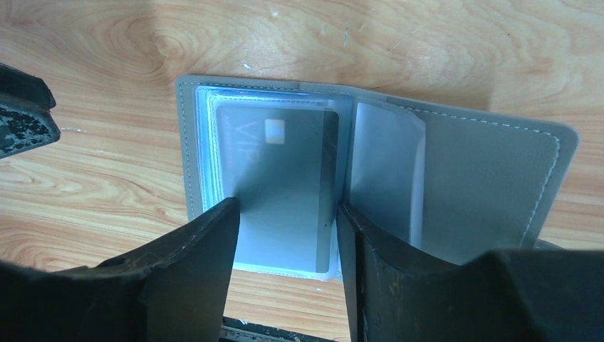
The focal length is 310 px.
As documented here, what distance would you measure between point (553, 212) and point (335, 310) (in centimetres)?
12.3

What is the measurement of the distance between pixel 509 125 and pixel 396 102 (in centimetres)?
3.9

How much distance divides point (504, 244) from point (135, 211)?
187 millimetres

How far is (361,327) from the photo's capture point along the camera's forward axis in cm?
8.7

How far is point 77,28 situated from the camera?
0.484ft

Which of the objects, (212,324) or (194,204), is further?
(194,204)

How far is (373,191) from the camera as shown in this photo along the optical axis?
5.17 inches

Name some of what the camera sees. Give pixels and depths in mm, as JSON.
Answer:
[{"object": "card holder", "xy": [484, 179], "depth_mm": 104}, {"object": "grey credit card", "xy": [285, 171], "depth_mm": 139}]

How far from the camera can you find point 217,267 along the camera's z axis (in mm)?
109

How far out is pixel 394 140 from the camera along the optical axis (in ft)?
0.39

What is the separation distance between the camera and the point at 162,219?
18.2cm

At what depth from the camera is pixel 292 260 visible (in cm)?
15.6

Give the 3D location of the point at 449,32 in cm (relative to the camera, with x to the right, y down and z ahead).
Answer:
(5.9, -5.4, 11.9)

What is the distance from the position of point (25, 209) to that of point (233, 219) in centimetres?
16.7

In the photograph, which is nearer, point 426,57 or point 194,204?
point 426,57

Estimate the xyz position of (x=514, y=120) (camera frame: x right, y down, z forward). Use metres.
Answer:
(0.069, -0.016, 0.097)

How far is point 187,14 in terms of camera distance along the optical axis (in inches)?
5.33

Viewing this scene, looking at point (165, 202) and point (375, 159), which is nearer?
point (375, 159)
